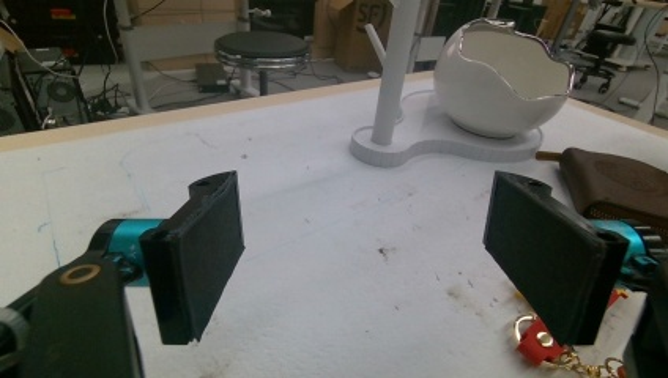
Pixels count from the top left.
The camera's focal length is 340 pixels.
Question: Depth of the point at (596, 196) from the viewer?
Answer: Around 27.0cm.

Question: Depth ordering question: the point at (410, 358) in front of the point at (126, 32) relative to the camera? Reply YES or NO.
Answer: YES.

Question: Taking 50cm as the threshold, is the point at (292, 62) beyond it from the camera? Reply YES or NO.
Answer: YES.

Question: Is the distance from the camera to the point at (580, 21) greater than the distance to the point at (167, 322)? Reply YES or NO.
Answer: YES.

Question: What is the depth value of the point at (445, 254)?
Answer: Around 23.5cm.

